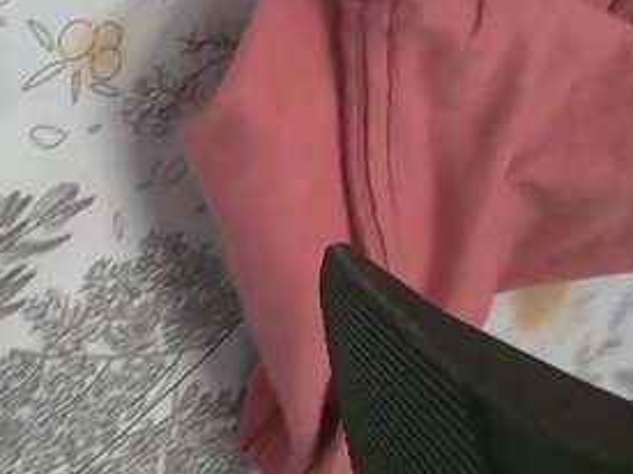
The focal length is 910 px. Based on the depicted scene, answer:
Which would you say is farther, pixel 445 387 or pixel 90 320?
pixel 90 320

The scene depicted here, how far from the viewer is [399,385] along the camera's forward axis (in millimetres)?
108

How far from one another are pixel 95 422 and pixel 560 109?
14.6 centimetres

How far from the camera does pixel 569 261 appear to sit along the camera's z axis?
289mm

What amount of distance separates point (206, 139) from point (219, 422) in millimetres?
105

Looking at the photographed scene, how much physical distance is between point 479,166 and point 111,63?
0.098 m

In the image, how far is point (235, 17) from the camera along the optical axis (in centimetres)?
22.5

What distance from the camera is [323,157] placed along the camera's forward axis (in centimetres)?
21.2

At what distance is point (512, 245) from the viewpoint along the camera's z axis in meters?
0.276

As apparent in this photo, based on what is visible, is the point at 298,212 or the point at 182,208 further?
the point at 182,208

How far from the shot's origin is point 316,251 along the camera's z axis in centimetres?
21.6

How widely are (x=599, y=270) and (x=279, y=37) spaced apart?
146 millimetres

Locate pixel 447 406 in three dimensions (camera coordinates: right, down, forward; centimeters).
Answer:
(1.2, 1.6, 9.2)

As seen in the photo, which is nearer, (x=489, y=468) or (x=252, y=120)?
(x=489, y=468)

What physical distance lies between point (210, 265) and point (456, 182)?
0.068 metres

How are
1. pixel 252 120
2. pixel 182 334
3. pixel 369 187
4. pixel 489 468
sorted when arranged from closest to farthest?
pixel 489 468
pixel 252 120
pixel 369 187
pixel 182 334

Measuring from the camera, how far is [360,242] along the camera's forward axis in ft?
0.751

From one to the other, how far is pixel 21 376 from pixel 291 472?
0.080m

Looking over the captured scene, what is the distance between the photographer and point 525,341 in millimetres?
375

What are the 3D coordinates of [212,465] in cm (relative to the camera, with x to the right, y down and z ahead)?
(-3.1, 6.7, 27.0)

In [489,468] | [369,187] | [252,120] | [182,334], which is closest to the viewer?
[489,468]

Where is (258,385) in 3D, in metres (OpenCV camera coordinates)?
(-0.017, 0.041, 0.257)

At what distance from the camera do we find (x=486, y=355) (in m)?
0.102
